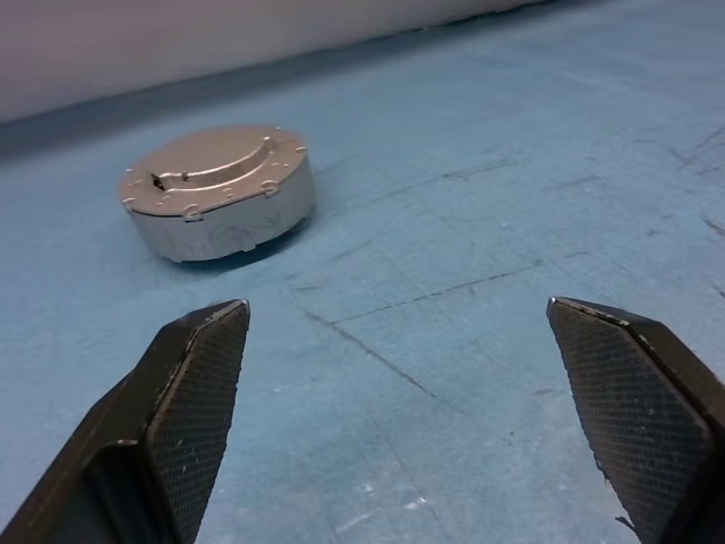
how far away is the housing at (227,221) from the camera in this shot
Options: 43.6 cm | 20.1 cm
20.1 cm

how far away is the point at (525,328) from the camera in this shot
Options: 16.6 cm | 7.6 cm | 36.5 cm
16.6 cm

how far away is the point at (519,513) from the camera in this shot
Options: 11.7 cm | 6.7 cm
11.7 cm

how far away is the point at (433,489) from the camera in this shot
Options: 81.6 cm | 23.4 cm | 43.7 cm | 12.5 cm
12.5 cm

how far away is the point at (163,175) from the camera in this shot
Options: 20.7 cm | 44.0 cm
20.7 cm

how far away is the point at (136,503) from the camera in this shot
Options: 6.1 cm | 12.3 cm | 1.5 cm | 3.0 cm
6.1 cm

Give the depth of the point at (582,109) relative to the camera.
Options: 15.4 cm | 31.1 cm
31.1 cm

